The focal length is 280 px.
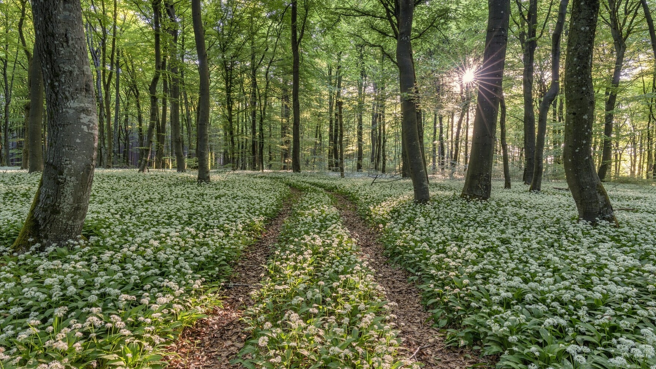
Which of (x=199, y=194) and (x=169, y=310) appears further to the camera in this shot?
(x=199, y=194)

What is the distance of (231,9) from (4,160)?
119 feet

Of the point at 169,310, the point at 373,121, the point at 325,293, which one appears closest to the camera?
the point at 169,310

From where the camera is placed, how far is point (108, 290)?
3743 millimetres

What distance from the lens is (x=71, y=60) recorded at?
516 centimetres

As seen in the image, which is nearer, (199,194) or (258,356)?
(258,356)

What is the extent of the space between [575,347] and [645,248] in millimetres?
4703

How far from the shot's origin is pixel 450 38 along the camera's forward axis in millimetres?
20566

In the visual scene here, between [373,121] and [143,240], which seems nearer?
[143,240]

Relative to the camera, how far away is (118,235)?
6.26 metres

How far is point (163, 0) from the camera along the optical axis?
16.3 meters

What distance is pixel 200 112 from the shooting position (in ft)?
48.2

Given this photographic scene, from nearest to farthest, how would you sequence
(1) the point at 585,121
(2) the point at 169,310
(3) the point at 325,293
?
1. (2) the point at 169,310
2. (3) the point at 325,293
3. (1) the point at 585,121

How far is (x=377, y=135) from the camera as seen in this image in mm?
38622

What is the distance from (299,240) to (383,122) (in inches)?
951

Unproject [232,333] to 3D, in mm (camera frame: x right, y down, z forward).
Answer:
(-1447, 2251, 4147)

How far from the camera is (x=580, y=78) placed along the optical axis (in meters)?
7.58

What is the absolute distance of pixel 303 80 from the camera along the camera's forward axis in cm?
2827

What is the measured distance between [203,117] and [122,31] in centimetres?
1928

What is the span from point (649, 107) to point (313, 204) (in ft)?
120

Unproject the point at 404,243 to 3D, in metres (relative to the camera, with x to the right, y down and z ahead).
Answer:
(2.00, 1.54, 7.28)

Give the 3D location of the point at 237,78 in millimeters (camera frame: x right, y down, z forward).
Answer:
(-8652, -10040, 26202)

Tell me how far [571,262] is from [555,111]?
1221 inches
